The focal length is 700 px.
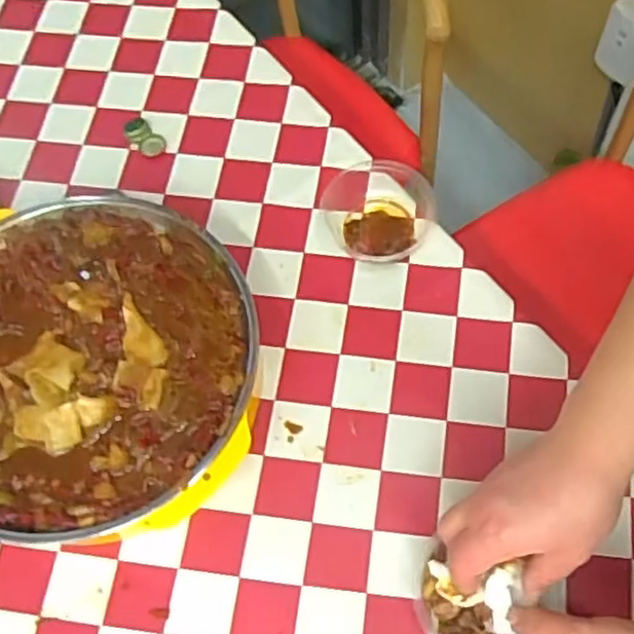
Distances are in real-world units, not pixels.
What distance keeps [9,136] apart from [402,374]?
1.663 feet

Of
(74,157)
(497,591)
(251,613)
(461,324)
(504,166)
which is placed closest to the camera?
(497,591)

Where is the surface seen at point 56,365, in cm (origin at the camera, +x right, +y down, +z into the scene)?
(-21.3, 4.2, 58.8)

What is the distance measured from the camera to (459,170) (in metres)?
1.604

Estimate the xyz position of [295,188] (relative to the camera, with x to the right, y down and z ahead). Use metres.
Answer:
(-0.020, -0.130, 0.738)

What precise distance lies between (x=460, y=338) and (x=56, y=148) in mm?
478

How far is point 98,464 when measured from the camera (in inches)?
21.81

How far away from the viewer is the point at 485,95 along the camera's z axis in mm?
1563

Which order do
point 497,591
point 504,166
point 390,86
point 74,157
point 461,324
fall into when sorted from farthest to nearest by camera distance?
point 390,86
point 504,166
point 74,157
point 461,324
point 497,591

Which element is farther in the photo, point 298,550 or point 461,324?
point 461,324

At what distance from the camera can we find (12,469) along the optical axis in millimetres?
564

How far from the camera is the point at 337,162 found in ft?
2.427

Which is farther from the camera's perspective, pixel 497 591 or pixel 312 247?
pixel 312 247

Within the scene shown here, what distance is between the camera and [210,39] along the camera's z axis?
838mm

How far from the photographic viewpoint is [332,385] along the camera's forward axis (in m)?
0.633

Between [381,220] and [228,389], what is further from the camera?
[381,220]

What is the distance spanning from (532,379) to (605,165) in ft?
1.983

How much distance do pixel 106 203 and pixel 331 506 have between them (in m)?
0.342

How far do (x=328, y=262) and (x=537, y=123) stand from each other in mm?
1083

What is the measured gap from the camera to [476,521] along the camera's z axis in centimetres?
45.4

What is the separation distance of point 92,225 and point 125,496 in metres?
0.256

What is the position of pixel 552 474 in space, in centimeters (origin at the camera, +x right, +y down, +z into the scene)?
(15.3, 10.2, 43.5)

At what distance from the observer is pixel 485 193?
1.612 metres
